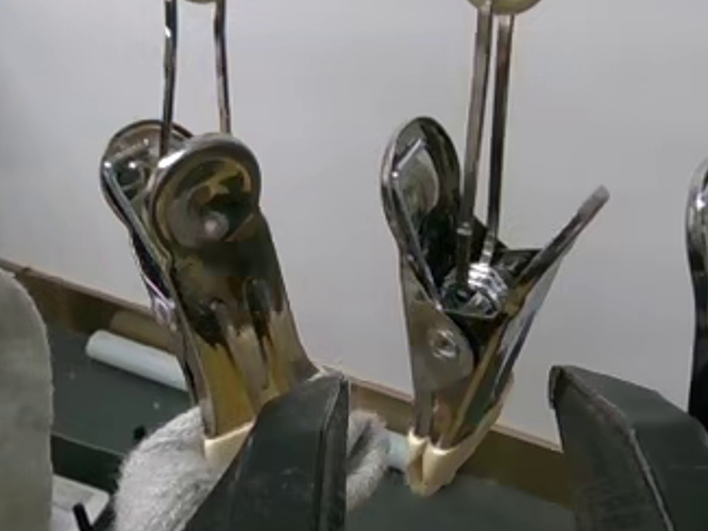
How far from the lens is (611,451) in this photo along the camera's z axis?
82mm

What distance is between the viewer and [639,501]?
73 millimetres

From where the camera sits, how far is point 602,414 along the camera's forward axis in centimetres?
8.7

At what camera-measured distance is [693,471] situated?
0.241 feet

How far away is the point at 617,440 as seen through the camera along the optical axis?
0.081 meters

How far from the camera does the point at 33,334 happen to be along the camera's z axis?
0.224 metres

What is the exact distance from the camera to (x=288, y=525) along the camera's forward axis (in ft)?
0.236

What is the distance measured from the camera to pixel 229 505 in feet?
0.241

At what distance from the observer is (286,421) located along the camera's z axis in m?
0.086
